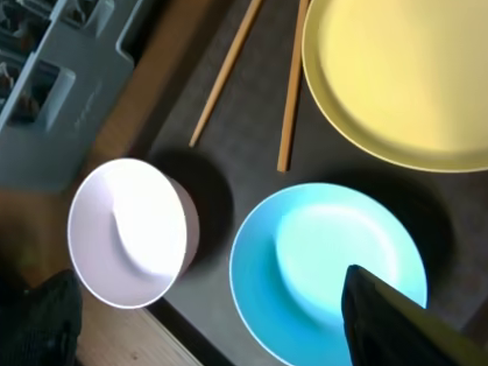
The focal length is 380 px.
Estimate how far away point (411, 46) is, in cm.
26.5
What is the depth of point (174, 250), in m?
0.336
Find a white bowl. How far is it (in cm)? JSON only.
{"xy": [132, 231], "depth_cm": 35.7}
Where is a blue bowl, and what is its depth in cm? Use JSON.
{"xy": [312, 258], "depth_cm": 28.0}
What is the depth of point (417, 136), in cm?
25.8
